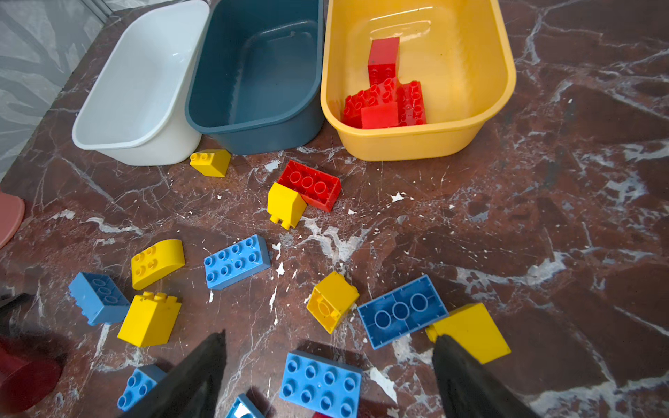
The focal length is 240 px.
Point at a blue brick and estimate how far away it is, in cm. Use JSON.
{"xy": [400, 312], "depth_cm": 19.4}
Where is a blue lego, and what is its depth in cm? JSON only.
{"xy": [103, 303], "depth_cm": 25.1}
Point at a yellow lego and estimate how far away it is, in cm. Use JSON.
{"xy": [335, 295], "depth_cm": 20.4}
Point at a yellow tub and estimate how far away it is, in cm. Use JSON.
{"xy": [454, 41], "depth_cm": 29.2}
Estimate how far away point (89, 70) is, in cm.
49.9
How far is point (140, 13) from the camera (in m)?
0.534
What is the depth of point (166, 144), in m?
0.296
